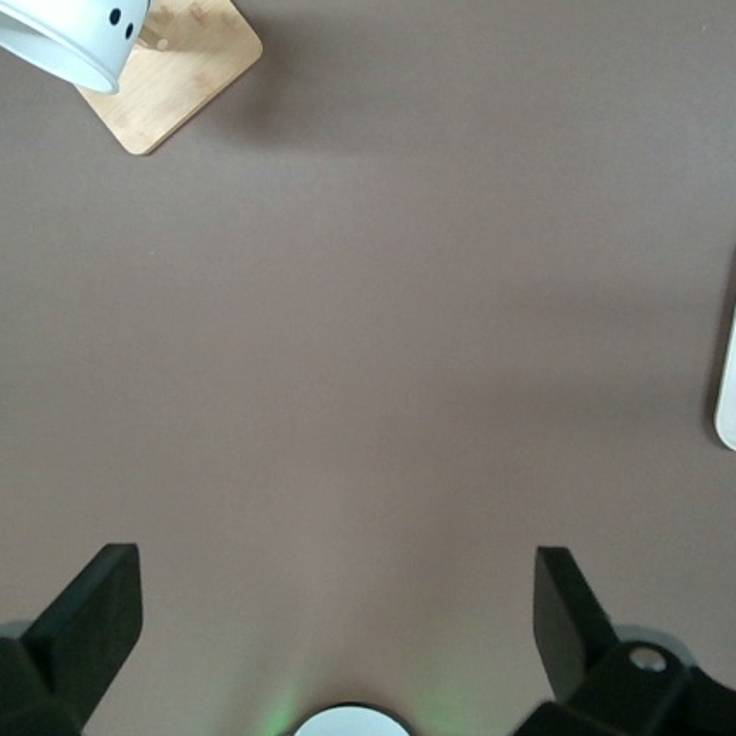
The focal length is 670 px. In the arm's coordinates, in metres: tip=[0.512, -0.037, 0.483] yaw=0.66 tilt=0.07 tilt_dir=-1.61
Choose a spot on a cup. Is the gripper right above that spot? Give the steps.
Cup: at (66, 11)
Going straight down, the gripper lands at: (394, 319)
Error right in the image ≈ -0.152 m
Error up in the image ≈ 0.198 m
Image right, in the arm's axes = (cos(yaw), sin(yaw)) = (cos(0.66), sin(0.66)) = (0.790, 0.613)
Image up, in the arm's axes = (-sin(yaw), cos(yaw)) = (-0.613, 0.790)
Move = error right * image right + error up * image up = -0.152 * (0.790, 0.613) + 0.198 * (-0.613, 0.790) = (-0.241, 0.063) m
New position = tip + move = (0.512, -0.037) + (-0.241, 0.063) = (0.271, 0.026) m
Length of the move = sqrt((-0.241)^2 + 0.063^2) = 0.249 m
Lined up (within 0.02 m)? 0.249 >= 0.02, so no
